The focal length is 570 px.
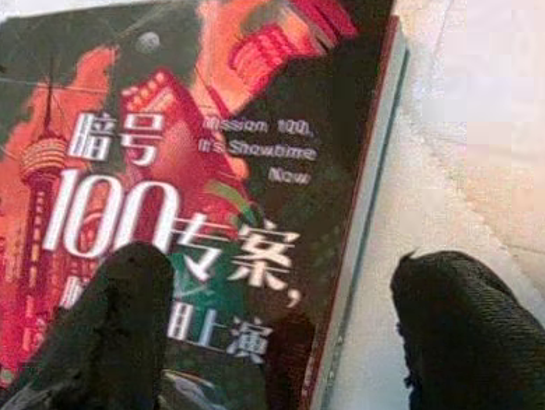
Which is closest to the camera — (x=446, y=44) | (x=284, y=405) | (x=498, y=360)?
(x=498, y=360)

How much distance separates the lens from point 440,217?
13.0 centimetres

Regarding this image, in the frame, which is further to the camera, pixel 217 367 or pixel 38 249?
pixel 38 249

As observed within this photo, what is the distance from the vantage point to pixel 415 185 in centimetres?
13.6

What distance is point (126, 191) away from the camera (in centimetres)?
15.3

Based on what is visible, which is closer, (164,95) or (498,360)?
(498,360)

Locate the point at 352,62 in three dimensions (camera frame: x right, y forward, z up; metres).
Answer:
(0.018, 0.134, 0.033)

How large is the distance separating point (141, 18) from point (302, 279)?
0.320 ft

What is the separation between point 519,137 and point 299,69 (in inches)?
2.07

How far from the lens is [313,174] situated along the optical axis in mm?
129

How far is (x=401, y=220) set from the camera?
0.134 meters

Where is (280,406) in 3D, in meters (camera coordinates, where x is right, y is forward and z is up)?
(0.001, 0.115, -0.042)

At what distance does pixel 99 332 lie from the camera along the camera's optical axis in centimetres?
7.0

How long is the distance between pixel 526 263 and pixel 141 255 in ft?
0.259

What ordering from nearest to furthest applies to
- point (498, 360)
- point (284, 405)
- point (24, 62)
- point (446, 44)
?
point (498, 360), point (284, 405), point (446, 44), point (24, 62)

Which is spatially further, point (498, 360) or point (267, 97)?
point (267, 97)

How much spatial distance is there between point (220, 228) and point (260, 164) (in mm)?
18

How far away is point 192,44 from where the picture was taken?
0.158 m

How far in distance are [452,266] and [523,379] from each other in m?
0.031

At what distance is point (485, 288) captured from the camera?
86 mm

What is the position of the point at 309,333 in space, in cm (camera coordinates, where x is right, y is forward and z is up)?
(0.8, 11.8, -2.7)

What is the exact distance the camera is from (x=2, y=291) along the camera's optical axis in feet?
0.530

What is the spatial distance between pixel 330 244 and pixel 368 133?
0.026m
